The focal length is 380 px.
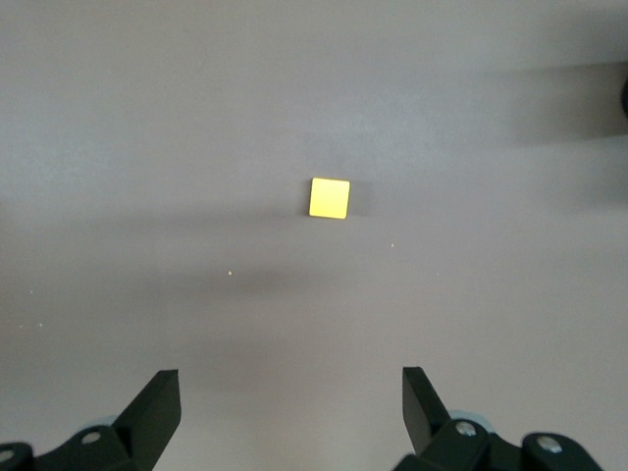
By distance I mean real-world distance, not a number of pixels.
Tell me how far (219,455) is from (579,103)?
767 millimetres

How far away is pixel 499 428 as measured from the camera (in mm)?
606

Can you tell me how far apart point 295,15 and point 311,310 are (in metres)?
0.420

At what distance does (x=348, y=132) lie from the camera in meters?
0.536

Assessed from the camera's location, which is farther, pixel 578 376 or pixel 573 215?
pixel 578 376

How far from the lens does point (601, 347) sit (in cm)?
57.9

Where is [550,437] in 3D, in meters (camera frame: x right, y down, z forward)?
(0.060, 0.052, 0.097)

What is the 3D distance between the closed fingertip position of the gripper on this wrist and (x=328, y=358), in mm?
449

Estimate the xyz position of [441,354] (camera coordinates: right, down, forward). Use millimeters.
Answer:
(193, 183, 587)

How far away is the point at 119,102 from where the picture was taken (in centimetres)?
53.6

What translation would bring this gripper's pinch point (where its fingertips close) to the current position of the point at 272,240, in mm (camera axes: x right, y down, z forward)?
(-55, -54, 401)

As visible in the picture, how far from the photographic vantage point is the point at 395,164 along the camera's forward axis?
542 mm

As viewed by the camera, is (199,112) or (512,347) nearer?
(199,112)

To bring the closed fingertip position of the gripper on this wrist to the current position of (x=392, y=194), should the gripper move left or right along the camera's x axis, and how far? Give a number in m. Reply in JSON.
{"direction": "right", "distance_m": 0.121}

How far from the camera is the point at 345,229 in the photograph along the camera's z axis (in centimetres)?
55.9

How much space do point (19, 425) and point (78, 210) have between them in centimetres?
38.2

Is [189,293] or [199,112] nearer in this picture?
[199,112]

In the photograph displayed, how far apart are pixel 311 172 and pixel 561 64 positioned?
1.219 feet

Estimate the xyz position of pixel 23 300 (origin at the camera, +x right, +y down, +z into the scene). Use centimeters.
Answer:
(-46.0, 10.0, 58.9)

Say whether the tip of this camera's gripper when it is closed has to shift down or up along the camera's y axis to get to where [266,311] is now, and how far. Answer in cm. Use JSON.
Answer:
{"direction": "down", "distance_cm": 5.5}

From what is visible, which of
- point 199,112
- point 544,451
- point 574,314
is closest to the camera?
point 544,451

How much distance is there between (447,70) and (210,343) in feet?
1.746

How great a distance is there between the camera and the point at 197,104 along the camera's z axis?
535 mm

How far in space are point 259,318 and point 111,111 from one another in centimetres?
37.1

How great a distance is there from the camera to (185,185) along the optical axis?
55.4 cm

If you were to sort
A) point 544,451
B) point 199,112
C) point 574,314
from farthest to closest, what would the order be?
point 574,314 → point 199,112 → point 544,451

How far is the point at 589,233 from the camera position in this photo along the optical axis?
55.0 centimetres
